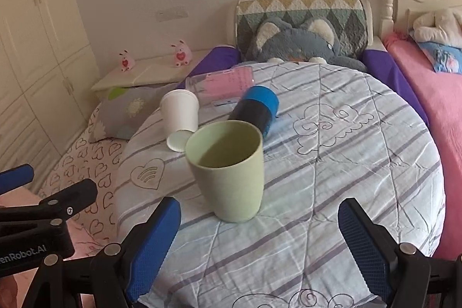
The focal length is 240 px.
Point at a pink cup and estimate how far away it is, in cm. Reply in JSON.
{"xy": [224, 87], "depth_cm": 43.6}
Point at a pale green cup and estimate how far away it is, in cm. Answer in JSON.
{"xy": [228, 170], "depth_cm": 20.4}
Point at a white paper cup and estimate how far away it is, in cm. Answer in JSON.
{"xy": [180, 119], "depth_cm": 35.8}
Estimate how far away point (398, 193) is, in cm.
26.0
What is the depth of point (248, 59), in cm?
112.7
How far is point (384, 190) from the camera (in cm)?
26.9
